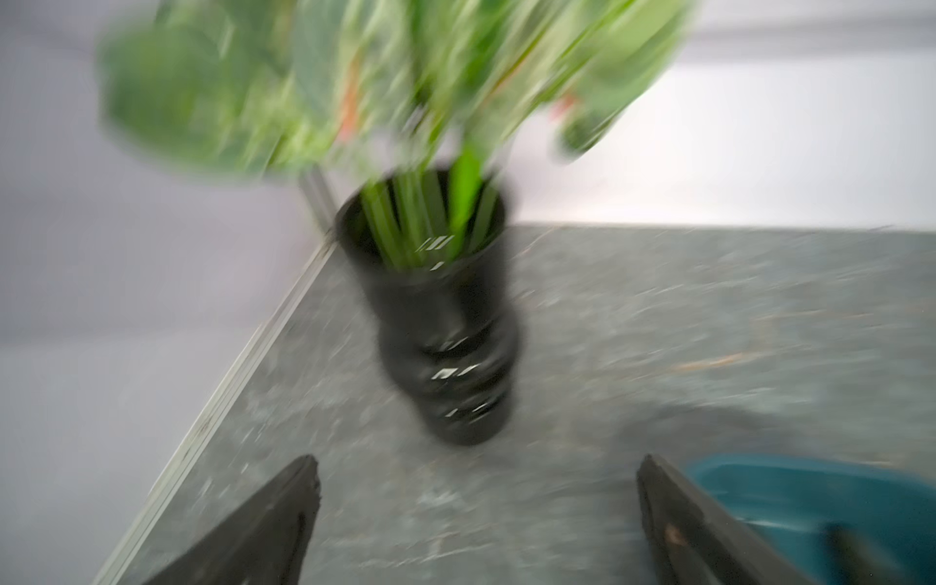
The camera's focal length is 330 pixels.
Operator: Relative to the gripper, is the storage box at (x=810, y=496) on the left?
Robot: No
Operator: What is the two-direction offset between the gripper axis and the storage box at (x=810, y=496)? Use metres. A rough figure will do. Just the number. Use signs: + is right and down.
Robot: [0.20, 0.10]
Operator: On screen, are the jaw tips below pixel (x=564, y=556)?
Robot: No
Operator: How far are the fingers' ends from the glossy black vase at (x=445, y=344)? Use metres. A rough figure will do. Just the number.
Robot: 0.09
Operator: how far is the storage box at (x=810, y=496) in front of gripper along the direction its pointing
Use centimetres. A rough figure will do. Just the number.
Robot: 6
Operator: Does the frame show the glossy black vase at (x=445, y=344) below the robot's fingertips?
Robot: No
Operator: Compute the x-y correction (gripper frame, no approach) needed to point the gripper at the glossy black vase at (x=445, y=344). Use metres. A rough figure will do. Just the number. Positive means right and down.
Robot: [-0.02, 0.02]
